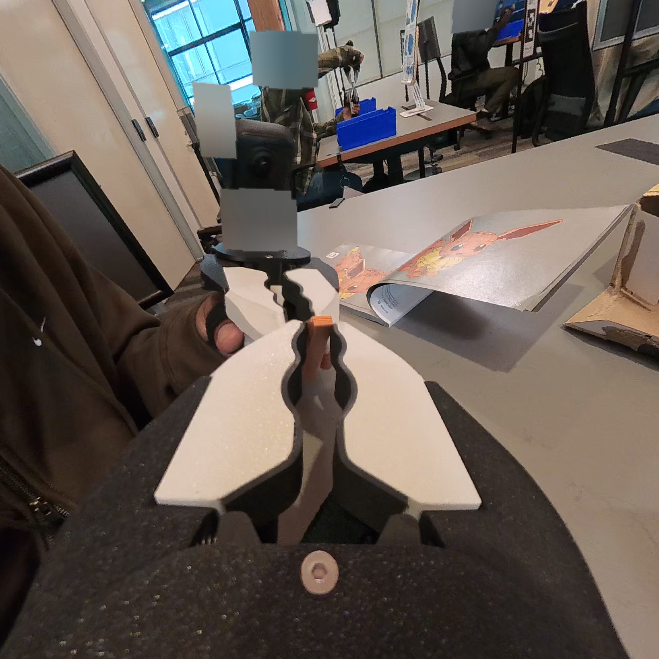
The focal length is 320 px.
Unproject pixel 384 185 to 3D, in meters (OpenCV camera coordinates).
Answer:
(0.367, -0.959, 2.258)

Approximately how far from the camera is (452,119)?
155.9cm

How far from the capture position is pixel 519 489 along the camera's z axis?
0.218 feet

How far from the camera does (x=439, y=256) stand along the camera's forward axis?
28.4 centimetres

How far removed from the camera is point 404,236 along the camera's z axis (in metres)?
0.480

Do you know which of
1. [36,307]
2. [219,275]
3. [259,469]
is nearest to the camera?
[259,469]

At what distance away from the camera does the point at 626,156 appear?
0.497 m

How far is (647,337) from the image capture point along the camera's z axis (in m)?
0.212

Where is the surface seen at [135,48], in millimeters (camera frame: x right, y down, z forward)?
(-1758, -2519, 3024)

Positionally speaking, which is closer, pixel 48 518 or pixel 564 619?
pixel 564 619

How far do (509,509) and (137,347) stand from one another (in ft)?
1.260

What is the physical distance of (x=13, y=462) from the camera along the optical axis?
0.232m

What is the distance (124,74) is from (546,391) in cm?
368.5

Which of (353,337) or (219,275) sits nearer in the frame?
(353,337)

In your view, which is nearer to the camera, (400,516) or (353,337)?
(400,516)

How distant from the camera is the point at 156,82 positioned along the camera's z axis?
3.265 metres

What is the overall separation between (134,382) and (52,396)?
0.077m

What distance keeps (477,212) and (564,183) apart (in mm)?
127

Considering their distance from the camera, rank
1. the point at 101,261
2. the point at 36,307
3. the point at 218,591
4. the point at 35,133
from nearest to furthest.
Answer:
1. the point at 218,591
2. the point at 36,307
3. the point at 101,261
4. the point at 35,133

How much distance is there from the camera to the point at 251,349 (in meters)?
0.107

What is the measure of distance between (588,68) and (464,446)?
2.353 metres

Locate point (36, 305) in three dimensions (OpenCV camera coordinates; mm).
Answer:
(-252, -20, 272)

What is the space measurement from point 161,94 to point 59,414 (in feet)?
13.579
